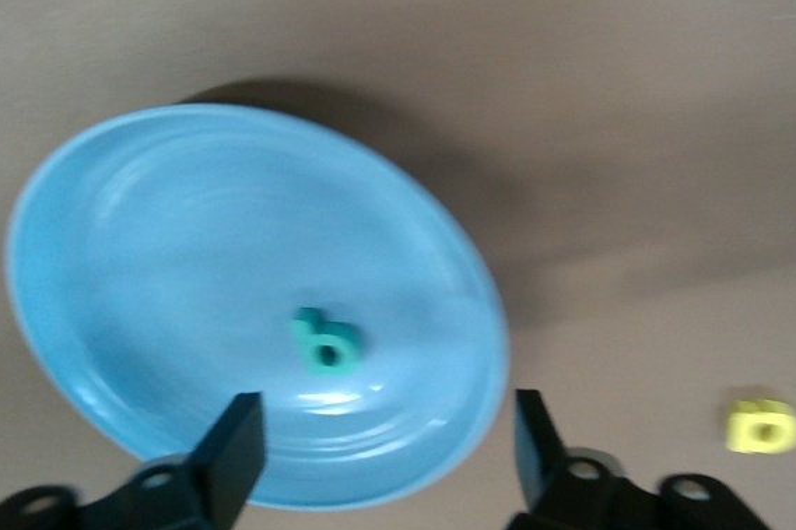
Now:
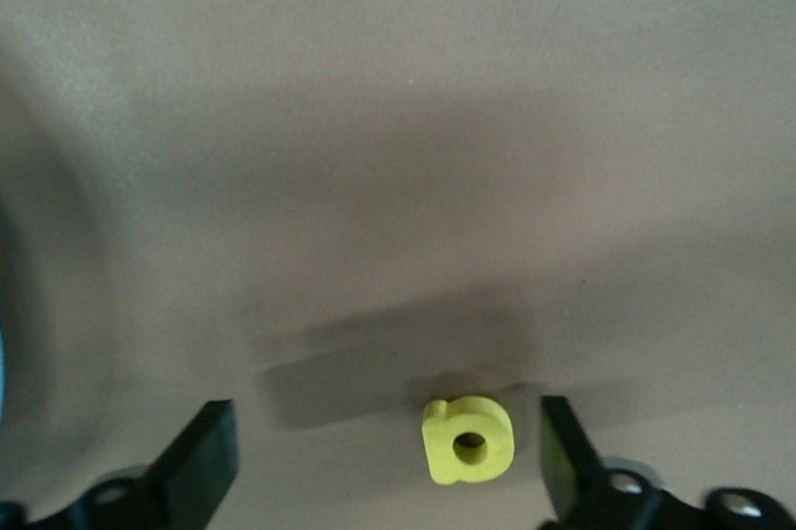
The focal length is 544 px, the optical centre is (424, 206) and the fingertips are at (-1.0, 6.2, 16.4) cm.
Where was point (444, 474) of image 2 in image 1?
[744, 447]
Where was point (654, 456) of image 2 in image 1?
out of view
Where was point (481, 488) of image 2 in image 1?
[773, 457]
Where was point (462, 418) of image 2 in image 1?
[762, 414]
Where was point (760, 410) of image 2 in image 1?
out of view
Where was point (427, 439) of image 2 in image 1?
[732, 425]
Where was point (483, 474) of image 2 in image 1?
[776, 449]
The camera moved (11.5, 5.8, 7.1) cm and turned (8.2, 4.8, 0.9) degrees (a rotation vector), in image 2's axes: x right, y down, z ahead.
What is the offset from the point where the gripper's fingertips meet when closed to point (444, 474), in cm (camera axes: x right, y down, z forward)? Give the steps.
Match in image 1: (744, 447)
Lens distortion: small
Without the rotation = (744, 447) rotated by (-8.2, -4.8, -0.9) degrees = (711, 528)
Parallax in x = 711 - 444 = 267 px
Pixels from centre = 711 - 424 = 287 px
Depth = (focal length * move right - pixels from centre * move ahead) / parallax = (544 * 11.5 - 287 * 7.1) / 267 = (6256 - 2037.7) / 267 = 4218.3 / 267 = 15.8 cm
Right of the camera = (x - centre x) * depth / focal length = (444 - 424) * 15.8 / 544 = 0.6 cm
Down from the camera = (y - centre y) * depth / focal length = (474 - 206) * 15.8 / 544 = 7.8 cm
From the fingertips = (right, down, depth) - fingertips = (0.6, 7.8, 15.8) - (-1.0, 6.2, 16.4) = (1.6, 1.6, -0.6) cm
Between the fingers? maybe
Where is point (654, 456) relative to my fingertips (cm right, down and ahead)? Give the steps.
Match in image 1: out of view, so can't triangulate
Estimated depth ≈ 15.8 cm
Right of the camera ≈ 6.8 cm
Down from the camera ≈ 7.4 cm
From the fingertips = (right, down, depth) - fingertips = (6.8, 7.4, 15.8) - (-1.0, 6.2, 16.4) = (7.8, 1.2, -0.6) cm
Between the fingers? no
